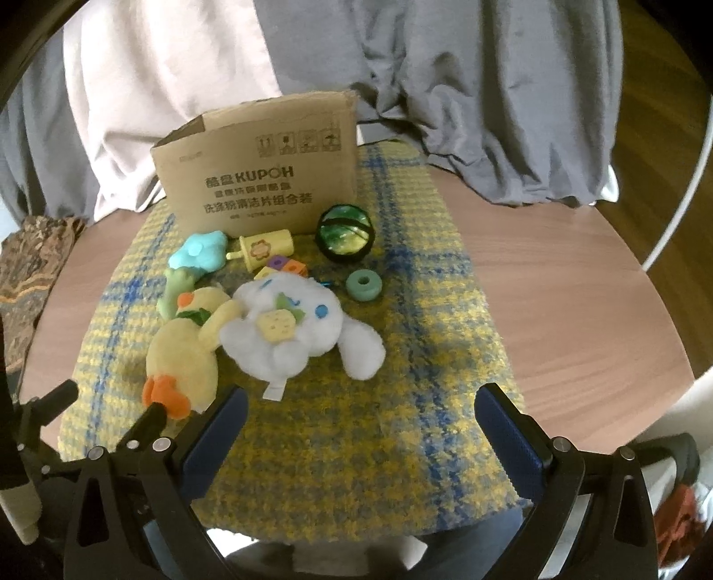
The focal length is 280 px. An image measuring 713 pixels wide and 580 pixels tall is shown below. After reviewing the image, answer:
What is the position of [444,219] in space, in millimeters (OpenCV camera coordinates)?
(109, -113, 338)

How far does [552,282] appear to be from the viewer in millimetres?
286

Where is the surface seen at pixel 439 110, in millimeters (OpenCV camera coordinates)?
(143, -356, 394)

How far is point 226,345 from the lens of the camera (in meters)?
0.17

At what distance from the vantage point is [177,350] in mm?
165

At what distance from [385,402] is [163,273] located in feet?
1.02

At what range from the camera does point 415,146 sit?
485mm

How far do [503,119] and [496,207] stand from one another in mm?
170

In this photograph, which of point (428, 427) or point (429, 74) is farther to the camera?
point (429, 74)

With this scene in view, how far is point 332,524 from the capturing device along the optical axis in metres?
0.15

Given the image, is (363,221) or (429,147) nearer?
(363,221)

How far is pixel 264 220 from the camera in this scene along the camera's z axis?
0.974 ft

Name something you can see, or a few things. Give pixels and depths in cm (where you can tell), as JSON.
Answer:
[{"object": "green-black ball", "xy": [344, 232], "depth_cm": 25.2}, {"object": "cardboard box", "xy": [263, 179], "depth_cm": 25.1}, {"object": "woven mat", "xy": [437, 357], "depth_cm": 22.4}, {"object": "teal ring", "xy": [364, 286]}, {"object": "yellow cup", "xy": [265, 248], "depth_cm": 26.9}, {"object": "white dog plush", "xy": [299, 330], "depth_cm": 18.1}]

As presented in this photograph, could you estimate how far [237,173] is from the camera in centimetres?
24.2

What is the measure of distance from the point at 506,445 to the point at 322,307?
0.15 m

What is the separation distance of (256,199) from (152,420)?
24.0cm

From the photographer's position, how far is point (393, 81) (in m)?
0.38

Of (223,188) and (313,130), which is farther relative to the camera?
(223,188)
